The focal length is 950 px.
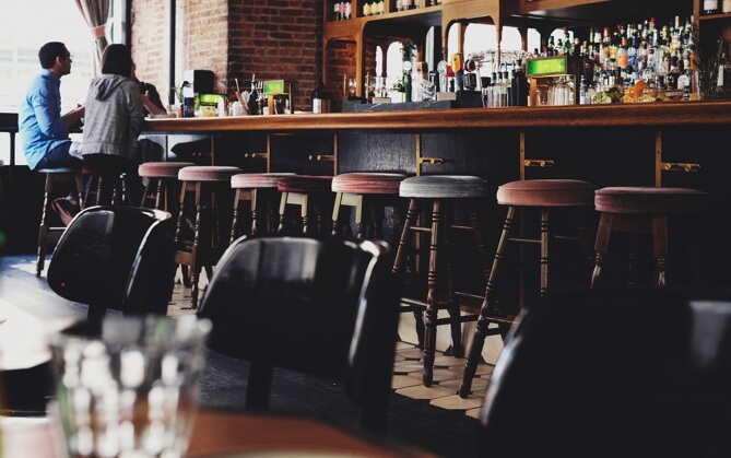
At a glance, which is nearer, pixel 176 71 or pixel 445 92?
pixel 445 92

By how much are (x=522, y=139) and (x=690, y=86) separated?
64.2 inches

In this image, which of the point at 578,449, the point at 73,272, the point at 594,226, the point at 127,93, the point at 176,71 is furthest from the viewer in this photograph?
the point at 176,71

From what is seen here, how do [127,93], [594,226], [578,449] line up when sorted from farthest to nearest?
[127,93], [594,226], [578,449]

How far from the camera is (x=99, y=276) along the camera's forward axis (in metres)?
2.06

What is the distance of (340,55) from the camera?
8.99m

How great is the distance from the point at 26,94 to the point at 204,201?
239 cm

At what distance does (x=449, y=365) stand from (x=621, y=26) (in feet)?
10.5

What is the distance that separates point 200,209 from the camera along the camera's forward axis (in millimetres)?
5586

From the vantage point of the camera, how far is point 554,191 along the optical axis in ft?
11.3

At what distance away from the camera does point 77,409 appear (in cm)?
64

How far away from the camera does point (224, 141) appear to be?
6387 millimetres

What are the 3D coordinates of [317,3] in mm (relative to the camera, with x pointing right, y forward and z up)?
(-446, 8797, 2087)

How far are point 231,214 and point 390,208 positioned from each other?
1.76 meters

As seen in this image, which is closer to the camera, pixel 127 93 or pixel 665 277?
pixel 665 277

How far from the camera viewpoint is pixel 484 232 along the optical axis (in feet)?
14.0

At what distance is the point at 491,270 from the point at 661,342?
9.56ft

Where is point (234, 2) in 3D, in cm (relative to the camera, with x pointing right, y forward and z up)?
(-117, 845, 201)

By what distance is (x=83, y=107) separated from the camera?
7.44m

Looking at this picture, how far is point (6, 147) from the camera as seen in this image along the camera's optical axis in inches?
359

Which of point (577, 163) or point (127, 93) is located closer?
point (577, 163)

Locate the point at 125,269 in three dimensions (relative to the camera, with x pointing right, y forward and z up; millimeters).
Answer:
(-521, 2057, -88)

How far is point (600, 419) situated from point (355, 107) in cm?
517
